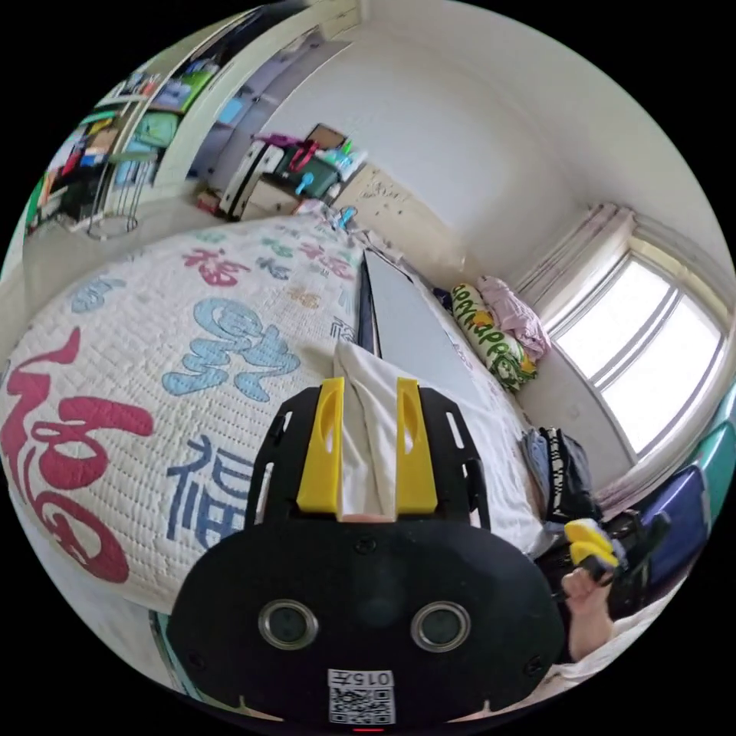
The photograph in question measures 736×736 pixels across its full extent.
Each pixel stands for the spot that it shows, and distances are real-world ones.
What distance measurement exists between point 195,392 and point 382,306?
26.60 inches

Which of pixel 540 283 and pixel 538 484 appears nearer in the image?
pixel 538 484

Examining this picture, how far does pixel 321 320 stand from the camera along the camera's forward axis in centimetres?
48.3

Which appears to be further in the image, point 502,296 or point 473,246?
point 473,246

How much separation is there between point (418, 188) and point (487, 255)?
1324mm

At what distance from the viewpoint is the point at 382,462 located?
0.307m

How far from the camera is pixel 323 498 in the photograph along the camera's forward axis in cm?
6.2

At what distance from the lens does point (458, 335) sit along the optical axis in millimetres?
1722

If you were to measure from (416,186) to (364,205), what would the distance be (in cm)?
69.7

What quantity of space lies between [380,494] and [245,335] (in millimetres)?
321

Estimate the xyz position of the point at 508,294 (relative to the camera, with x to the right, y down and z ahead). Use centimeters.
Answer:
(141.2, -81.8, 183.5)

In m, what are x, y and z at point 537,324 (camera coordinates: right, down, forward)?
(1.603, -0.484, 1.664)

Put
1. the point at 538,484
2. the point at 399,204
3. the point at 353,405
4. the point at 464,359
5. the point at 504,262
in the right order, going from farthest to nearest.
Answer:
the point at 504,262 → the point at 399,204 → the point at 464,359 → the point at 538,484 → the point at 353,405

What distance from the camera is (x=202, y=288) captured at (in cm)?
29.8

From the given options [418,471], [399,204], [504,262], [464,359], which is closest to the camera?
[418,471]

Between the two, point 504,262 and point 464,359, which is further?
point 504,262

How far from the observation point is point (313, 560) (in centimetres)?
4.1

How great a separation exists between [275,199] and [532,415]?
3252 millimetres

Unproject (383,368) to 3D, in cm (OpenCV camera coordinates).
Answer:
(3.0, -1.5, 46.9)

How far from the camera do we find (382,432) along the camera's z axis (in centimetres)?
35.2

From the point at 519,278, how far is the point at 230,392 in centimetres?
346.3

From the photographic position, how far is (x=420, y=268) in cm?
256.4

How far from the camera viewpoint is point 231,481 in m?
0.175
